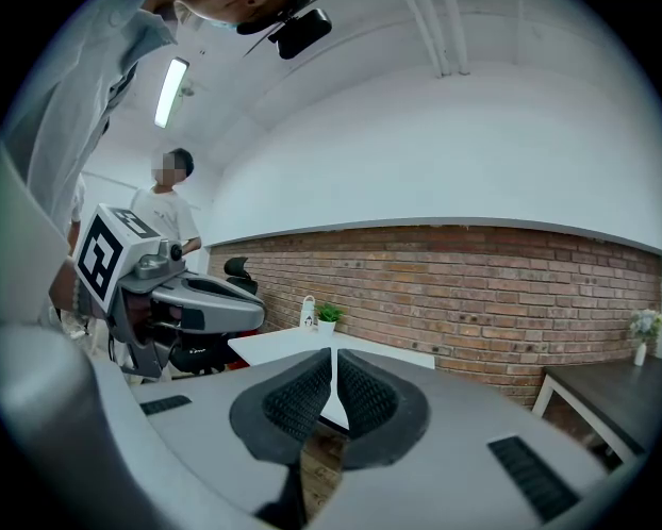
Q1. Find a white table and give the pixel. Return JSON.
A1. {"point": [293, 343]}

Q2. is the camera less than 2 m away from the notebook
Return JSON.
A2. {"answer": null}

